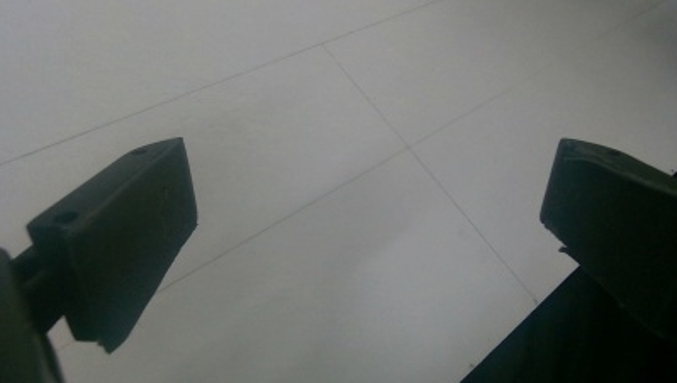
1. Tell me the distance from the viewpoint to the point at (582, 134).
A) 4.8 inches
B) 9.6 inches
B) 9.6 inches
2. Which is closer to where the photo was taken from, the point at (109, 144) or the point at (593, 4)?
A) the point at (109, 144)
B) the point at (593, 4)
A) the point at (109, 144)
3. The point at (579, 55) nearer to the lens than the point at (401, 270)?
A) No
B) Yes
A) No
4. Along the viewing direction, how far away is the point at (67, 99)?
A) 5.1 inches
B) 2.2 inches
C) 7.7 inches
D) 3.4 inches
C) 7.7 inches
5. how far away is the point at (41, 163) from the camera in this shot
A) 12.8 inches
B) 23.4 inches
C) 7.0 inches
C) 7.0 inches
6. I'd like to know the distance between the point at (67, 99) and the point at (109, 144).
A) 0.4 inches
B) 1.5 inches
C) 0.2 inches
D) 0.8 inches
B) 1.5 inches
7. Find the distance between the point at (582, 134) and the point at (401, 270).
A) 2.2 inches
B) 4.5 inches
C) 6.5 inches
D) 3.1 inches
C) 6.5 inches
